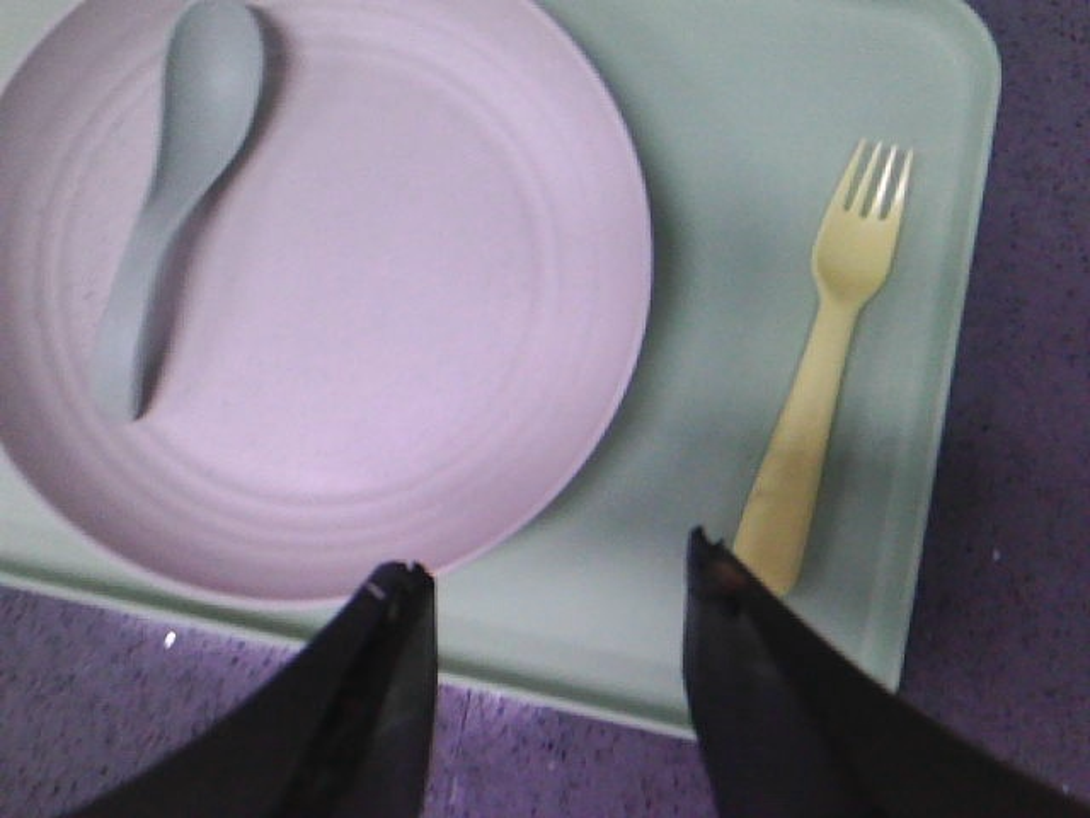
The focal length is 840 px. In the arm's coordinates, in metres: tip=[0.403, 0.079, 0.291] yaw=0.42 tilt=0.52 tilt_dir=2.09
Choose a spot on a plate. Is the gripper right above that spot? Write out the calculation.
Plate: pixel (414, 290)
Going straight down, the gripper lands at: (586, 561)
Offset right in the picture ≈ -0.056 m
Offset up in the picture ≈ 0.093 m
Picture right, in the arm's axes = (cos(yaw), sin(yaw)) = (cos(0.42), sin(0.42)) = (0.913, 0.408)
Picture up, in the arm's axes = (-sin(yaw), cos(yaw)) = (-0.408, 0.913)
Move = offset right × picture right + offset up × picture up = -0.056 × (0.913, 0.408) + 0.093 × (-0.408, 0.913) = (-0.089, 0.062) m
New position = tip + move = (0.403, 0.079) + (-0.089, 0.062) = (0.314, 0.141) m
Distance to move = √((-0.089)² + 0.062²) = 0.108 m
Lined up (within 0.02 m)? 0.108 ≥ 0.02, so no
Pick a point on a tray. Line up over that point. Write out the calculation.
Tray: pixel (746, 97)
Going straight down, the gripper lands at: (586, 561)
Offset right in the picture ≈ 0.062 m
Offset up in the picture ≈ 0.158 m
Picture right, in the arm's axes = (cos(yaw), sin(yaw)) = (cos(0.42), sin(0.42)) = (0.913, 0.408)
Picture up, in the arm's axes = (-sin(yaw), cos(yaw)) = (-0.408, 0.913)
Move = offset right × picture right + offset up × picture up = 0.062 × (0.913, 0.408) + 0.158 × (-0.408, 0.913) = (-0.008, 0.170) m
New position = tip + move = (0.403, 0.079) + (-0.008, 0.170) = (0.395, 0.249) m
Distance to move = √((-0.008)² + 0.170²) = 0.170 m
Lined up already (within 0.02 m)? 0.170 ≥ 0.02, so no
